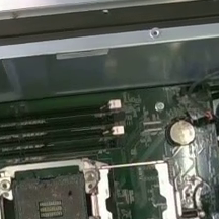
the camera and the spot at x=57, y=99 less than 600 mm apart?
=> Yep.
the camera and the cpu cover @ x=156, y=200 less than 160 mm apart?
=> Nope.
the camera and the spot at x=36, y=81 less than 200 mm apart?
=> Nope.
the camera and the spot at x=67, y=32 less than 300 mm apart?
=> Yep.
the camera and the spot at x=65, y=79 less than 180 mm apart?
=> Nope.
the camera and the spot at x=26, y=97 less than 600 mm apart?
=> Yep.
